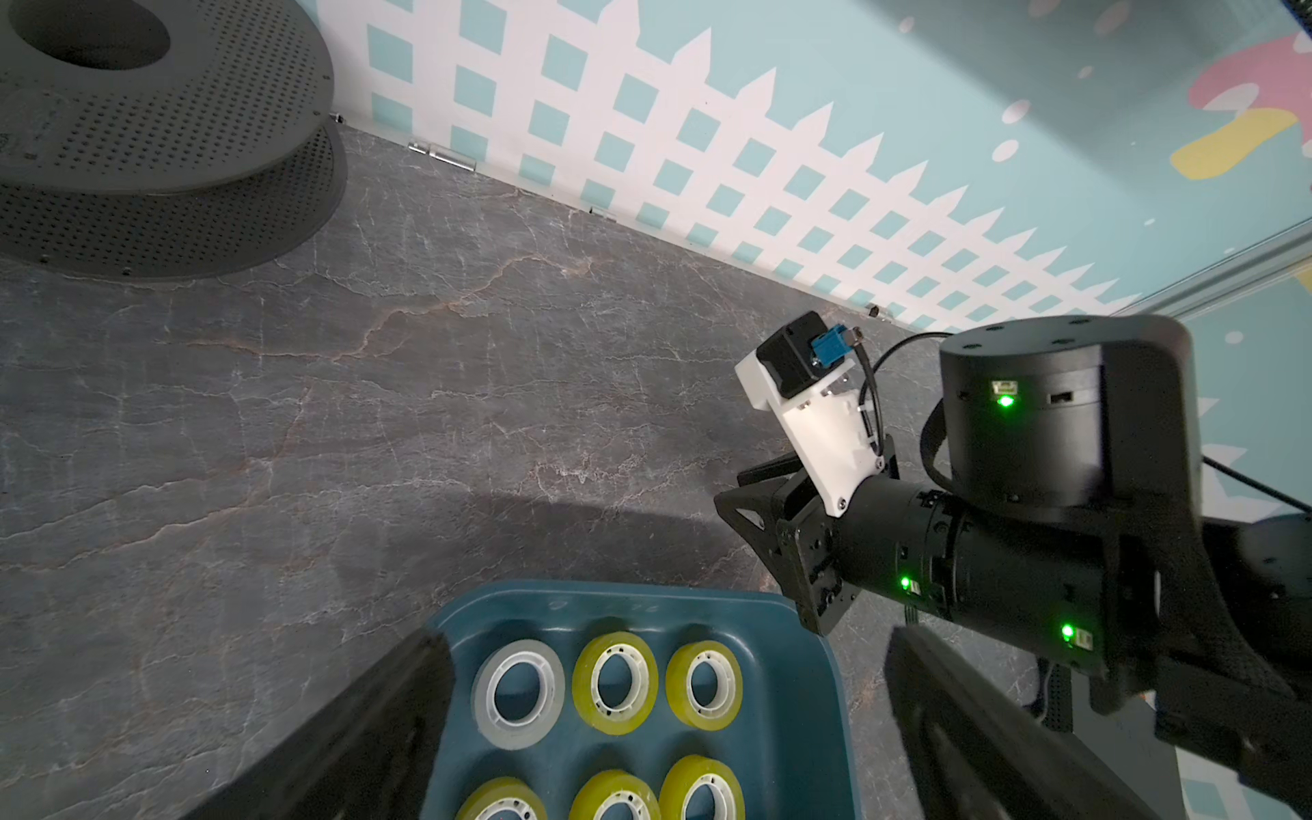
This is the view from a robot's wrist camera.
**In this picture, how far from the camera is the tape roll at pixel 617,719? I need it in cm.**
26.1 centimeters

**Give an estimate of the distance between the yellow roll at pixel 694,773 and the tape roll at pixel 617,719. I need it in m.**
0.057 meters

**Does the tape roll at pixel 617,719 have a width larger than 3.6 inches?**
No

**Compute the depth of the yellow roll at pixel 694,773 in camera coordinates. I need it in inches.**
10.6 inches

